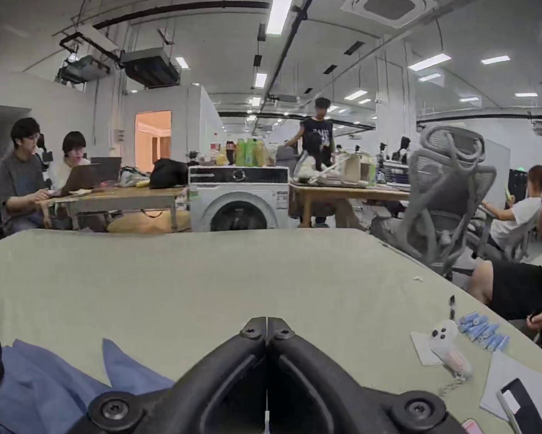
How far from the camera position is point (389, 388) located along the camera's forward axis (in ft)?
0.756

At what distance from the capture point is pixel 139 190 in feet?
3.590

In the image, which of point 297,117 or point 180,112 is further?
point 297,117

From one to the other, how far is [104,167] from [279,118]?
746.8cm

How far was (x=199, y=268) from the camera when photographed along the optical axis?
0.609 meters

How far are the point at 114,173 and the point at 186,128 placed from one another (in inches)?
188.96

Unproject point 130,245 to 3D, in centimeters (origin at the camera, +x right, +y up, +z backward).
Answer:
(-55.1, -10.8, -74.6)

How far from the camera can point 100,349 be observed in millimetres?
260

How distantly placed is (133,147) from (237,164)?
5.722 metres

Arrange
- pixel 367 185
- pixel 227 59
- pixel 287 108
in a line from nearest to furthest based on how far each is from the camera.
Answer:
pixel 367 185
pixel 227 59
pixel 287 108

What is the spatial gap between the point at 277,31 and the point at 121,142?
4.905m

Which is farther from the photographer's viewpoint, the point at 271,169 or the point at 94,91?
the point at 94,91

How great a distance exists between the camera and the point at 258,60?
658.7 centimetres

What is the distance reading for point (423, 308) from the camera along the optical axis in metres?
0.415

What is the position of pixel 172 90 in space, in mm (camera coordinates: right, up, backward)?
(-2730, 3553, -5093)

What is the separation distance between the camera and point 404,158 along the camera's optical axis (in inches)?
135.12

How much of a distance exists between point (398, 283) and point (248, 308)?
16.64 inches

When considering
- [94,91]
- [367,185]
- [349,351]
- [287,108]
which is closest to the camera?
[349,351]

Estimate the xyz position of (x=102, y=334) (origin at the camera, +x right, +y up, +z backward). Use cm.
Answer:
(-31.8, -22.0, -29.2)

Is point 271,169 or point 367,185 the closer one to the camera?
point 271,169

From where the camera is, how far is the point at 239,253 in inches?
28.76

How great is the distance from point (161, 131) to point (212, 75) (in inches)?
118.99

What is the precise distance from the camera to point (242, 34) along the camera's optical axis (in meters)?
5.299
